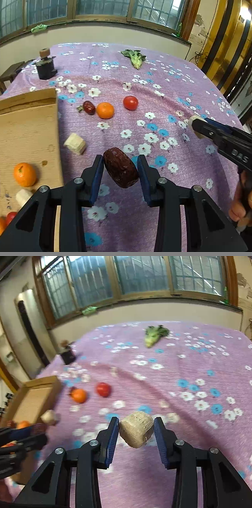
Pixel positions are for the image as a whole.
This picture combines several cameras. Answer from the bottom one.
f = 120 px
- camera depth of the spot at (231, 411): 147 mm
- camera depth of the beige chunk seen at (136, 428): 106 mm
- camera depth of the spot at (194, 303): 841 mm
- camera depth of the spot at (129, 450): 155 mm
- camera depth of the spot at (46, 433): 206 mm
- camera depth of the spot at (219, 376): 213 mm
